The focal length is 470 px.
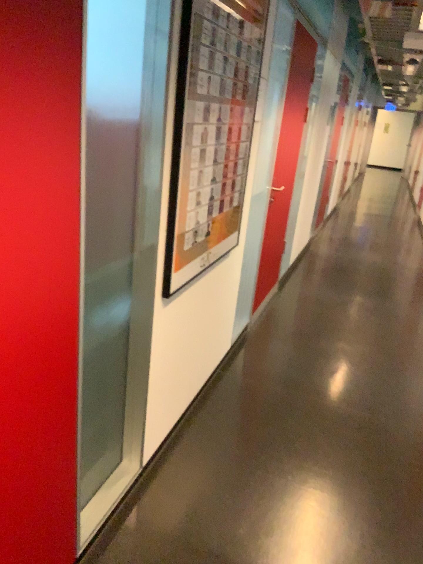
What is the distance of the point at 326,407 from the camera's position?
8.86 feet

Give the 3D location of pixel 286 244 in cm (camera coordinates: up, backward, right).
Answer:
(31, -466, 75)

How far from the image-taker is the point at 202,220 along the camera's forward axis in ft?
6.64

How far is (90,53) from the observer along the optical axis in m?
1.19

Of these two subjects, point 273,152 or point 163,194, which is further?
point 273,152

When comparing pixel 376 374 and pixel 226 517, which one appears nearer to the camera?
pixel 226 517

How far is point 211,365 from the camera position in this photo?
2807 millimetres

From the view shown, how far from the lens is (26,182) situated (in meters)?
0.98

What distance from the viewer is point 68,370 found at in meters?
1.28

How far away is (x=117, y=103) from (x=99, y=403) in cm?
109

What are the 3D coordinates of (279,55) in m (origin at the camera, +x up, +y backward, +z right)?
(1.31, -2.80, 0.41)

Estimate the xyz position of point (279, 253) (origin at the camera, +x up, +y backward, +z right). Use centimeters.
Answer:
(20, -430, 63)

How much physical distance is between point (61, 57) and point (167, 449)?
1.79 m

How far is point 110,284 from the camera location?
5.33 ft

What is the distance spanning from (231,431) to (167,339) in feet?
2.42

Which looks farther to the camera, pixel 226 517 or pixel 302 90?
pixel 302 90

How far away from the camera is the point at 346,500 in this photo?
6.72 feet

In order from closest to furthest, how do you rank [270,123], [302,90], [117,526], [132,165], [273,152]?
1. [132,165]
2. [117,526]
3. [270,123]
4. [273,152]
5. [302,90]

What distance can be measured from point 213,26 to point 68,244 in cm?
104

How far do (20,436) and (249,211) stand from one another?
6.71 feet

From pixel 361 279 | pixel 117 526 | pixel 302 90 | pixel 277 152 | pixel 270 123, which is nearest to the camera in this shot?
pixel 117 526

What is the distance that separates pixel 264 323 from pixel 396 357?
1.00 metres

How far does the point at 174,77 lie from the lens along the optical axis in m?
1.51
